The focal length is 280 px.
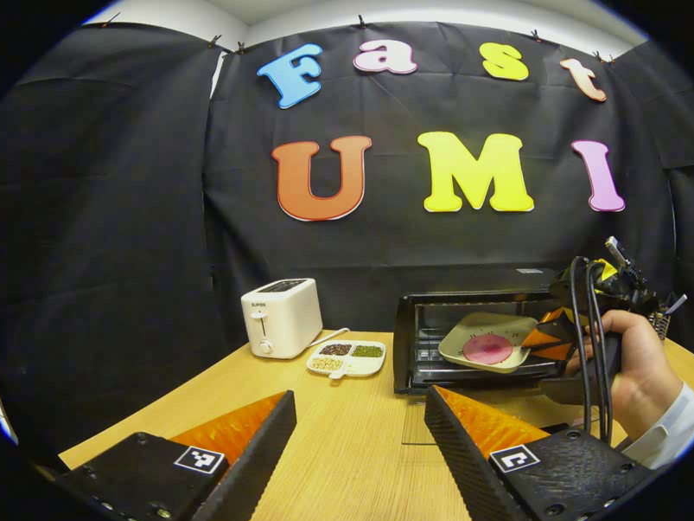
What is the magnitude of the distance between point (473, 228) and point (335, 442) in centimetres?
66.7

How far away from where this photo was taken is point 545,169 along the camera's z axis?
2.052 feet

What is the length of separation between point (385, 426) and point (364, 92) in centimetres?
97.7

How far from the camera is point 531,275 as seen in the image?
40.6 centimetres

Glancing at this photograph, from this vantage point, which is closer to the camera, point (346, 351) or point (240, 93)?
point (346, 351)

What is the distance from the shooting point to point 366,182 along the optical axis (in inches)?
29.99

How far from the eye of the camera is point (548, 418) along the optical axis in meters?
0.24

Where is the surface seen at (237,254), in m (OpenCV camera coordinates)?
(-0.347, -0.027, 0.826)

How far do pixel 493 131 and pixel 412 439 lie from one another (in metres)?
0.87

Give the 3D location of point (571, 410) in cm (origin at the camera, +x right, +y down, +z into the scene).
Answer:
(32.4, 24.1, 23.9)

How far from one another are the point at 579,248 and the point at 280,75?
3.948 ft

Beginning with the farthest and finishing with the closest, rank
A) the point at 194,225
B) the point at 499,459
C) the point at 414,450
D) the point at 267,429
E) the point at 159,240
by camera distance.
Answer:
the point at 194,225 > the point at 159,240 > the point at 414,450 > the point at 267,429 > the point at 499,459

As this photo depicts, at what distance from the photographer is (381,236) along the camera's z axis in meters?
0.76

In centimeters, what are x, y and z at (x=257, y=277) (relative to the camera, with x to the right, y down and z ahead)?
(-27.9, 5.7, 83.3)

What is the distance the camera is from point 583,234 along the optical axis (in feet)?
1.98

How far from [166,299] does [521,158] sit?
1.11 metres

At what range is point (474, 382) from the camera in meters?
0.35

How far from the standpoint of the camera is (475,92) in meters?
0.66

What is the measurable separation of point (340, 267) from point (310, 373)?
14.95 inches

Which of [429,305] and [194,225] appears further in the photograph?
[194,225]

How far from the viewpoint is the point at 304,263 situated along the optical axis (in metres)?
0.80

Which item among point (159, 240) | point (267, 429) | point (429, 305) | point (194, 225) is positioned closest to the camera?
point (267, 429)

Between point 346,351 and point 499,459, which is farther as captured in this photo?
point 346,351
